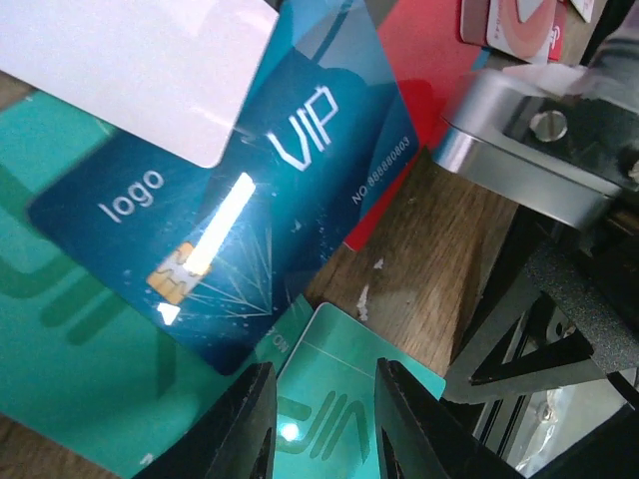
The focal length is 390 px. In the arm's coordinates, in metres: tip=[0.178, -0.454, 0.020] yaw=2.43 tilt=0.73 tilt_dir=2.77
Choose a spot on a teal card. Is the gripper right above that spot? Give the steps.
Teal card: pixel (326, 378)
Spot straight below the gripper: (297, 366)
Offset right in the picture ≈ 0.011 m
Offset up in the picture ≈ -0.008 m
Picture right, in the arm's axes = (cos(yaw), sin(yaw)) = (cos(2.43), sin(2.43)) = (-0.757, 0.653)
Picture up, in the arm's axes = (-sin(yaw), cos(yaw)) = (-0.653, -0.757)
Move = offset right × picture right + offset up × picture up = 0.011 × (-0.757, 0.653) + (-0.008) × (-0.653, -0.757) = (-0.003, 0.013) m
Target = tip + move = (0.178, -0.454) + (-0.003, 0.013) = (0.175, -0.441) m
Distance to move = √((-0.003)² + 0.013²) = 0.013 m
Lined up (within 0.02 m)? 0.013 < 0.02, so yes
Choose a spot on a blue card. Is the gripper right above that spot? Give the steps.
Blue card: pixel (212, 249)
Spot straight below the gripper: (297, 366)
Offset right in the picture ≈ -0.023 m
Offset up in the picture ≈ 0.036 m
Picture right, in the arm's axes = (cos(yaw), sin(yaw)) = (cos(2.43), sin(2.43)) = (-0.757, 0.653)
Picture up, in the arm's axes = (-sin(yaw), cos(yaw)) = (-0.653, -0.757)
Move = offset right × picture right + offset up × picture up = -0.023 × (-0.757, 0.653) + 0.036 × (-0.653, -0.757) = (-0.006, -0.042) m
Target = tip + move = (0.178, -0.454) + (-0.006, -0.042) = (0.172, -0.496) m
Distance to move = √((-0.006)² + (-0.042)²) = 0.042 m
Lined up (within 0.02 m)? 0.042 ≥ 0.02, so no
